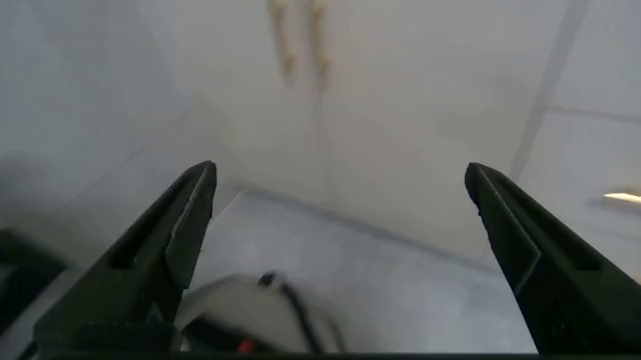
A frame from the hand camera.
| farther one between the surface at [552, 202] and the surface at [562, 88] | The surface at [552, 202] |
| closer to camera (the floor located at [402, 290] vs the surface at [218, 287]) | The surface at [218, 287] |
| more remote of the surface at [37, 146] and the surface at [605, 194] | The surface at [37, 146] |
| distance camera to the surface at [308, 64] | 68.7 centimeters |
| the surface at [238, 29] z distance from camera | 70.9 centimeters |
